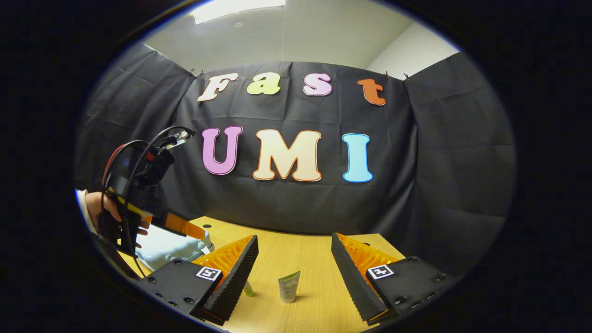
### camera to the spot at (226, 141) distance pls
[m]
The depth is 0.796 m.

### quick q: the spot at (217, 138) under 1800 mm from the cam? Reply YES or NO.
YES

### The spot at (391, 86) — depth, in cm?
Looks like 83.3 cm.

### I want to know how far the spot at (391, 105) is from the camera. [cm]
Roughly 81.7 cm.

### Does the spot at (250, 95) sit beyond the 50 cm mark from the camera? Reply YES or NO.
YES

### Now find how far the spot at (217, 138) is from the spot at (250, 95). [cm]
Close to 38.9 cm.

